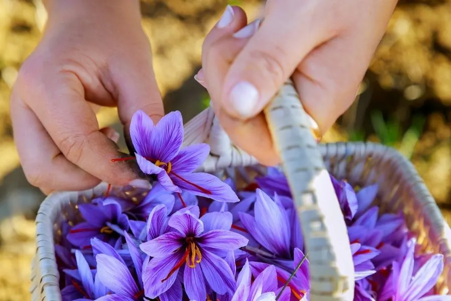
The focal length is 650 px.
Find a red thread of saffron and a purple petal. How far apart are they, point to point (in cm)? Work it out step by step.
Red thread of saffron: pixel (192, 184), depth ≈ 30.2 cm
Purple petal: pixel (204, 186), depth ≈ 30.1 cm
Difference in the image plane ≈ 0.6 cm
Depth difference = 30.2 - 30.1 = 0.1 cm
Distance = sqrt(difference in the image plane^2 + depth difference^2) = sqrt(0.6^2 + 0.1^2) = 0.6 cm
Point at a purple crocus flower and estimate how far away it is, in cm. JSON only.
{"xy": [174, 158], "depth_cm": 30.6}
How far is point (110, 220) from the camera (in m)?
0.340
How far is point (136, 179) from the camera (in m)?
0.322
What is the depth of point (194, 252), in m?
0.297
